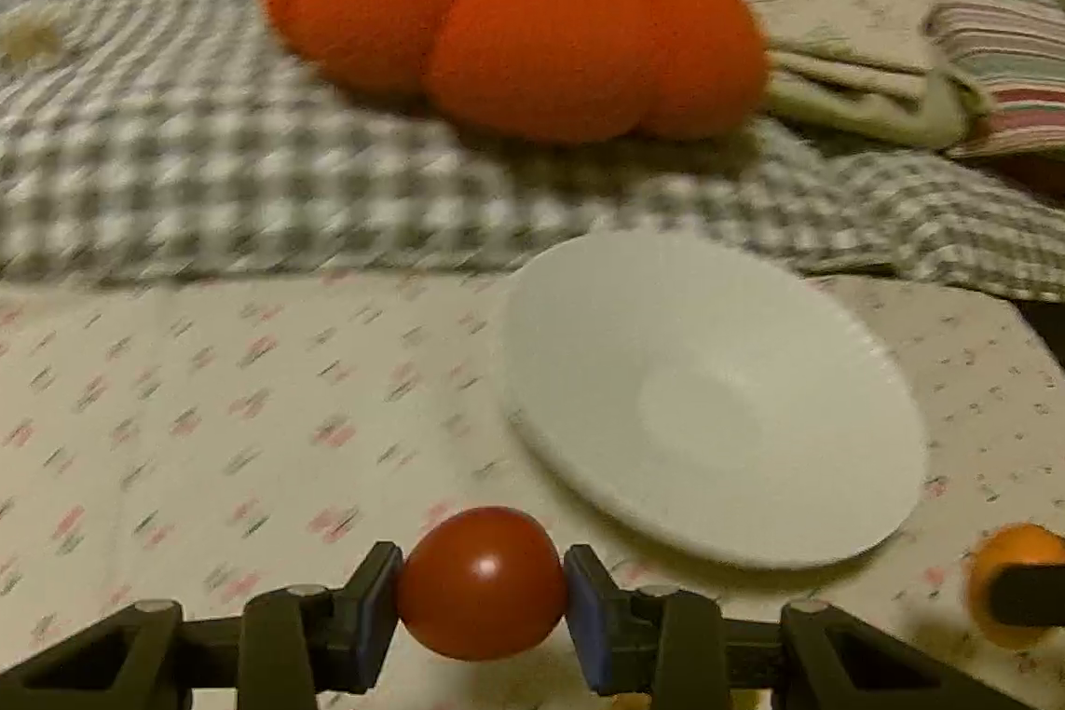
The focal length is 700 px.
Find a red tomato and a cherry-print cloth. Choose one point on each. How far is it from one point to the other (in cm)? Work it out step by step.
Red tomato: pixel (480, 592), depth ≈ 13.2 cm
Cherry-print cloth: pixel (39, 461), depth ≈ 26.6 cm
Offset in the image plane ≈ 20.0 cm
Depth offset = 26.6 − 13.2 = 13.4 cm
Distance = √(offset in the image plane² + depth offset²) = √(20.0² + 13.4²) = 24.1 cm
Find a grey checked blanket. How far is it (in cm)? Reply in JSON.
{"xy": [179, 150], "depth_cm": 35.4}
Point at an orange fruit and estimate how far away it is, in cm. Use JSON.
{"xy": [1013, 545], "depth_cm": 17.0}
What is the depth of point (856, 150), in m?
0.578
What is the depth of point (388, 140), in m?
0.386
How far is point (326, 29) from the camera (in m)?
0.360
